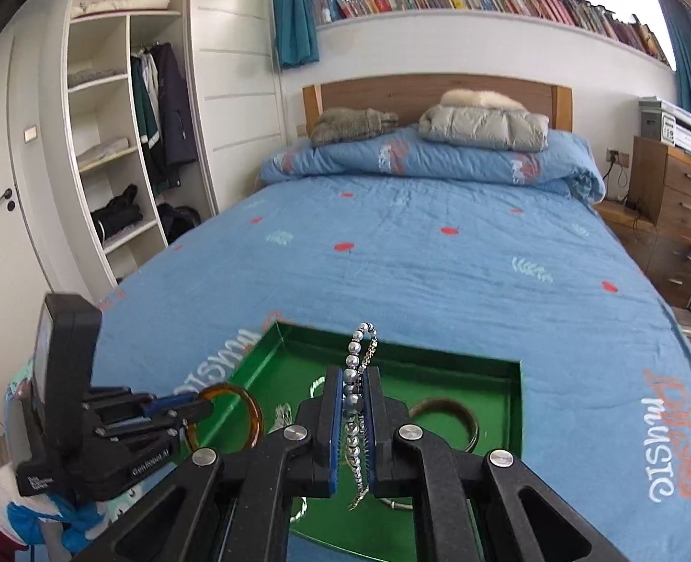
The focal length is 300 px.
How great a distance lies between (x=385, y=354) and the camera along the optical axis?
32.6 cm

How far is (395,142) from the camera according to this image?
114.7cm

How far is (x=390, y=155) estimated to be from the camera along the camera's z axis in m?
1.138

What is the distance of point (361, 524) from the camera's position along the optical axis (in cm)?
17.8

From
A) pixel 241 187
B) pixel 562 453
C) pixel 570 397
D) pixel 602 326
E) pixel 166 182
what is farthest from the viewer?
pixel 241 187

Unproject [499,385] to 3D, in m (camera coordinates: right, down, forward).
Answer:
(0.167, 0.112, 0.275)

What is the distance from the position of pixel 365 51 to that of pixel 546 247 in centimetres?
154.0

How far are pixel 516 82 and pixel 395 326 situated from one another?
5.053 ft

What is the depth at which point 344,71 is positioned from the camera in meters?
1.470

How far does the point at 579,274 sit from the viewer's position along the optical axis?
17.89 inches

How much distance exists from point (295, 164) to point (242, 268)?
2.873 feet

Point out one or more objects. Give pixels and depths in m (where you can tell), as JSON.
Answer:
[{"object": "wardrobe", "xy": [120, 163], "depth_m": 1.056}, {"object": "tray", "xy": [513, 402], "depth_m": 0.246}, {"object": "amber bangle", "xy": [252, 410]}, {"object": "beaded silver necklace", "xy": [356, 354]}]

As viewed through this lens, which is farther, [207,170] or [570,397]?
[207,170]

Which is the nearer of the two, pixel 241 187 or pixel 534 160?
pixel 534 160

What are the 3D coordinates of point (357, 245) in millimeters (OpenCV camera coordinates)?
(25, -75, 621)

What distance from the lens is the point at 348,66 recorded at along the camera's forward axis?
4.729ft

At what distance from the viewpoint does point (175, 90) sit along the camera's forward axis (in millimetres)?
1054

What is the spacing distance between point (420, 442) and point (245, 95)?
1.896 metres
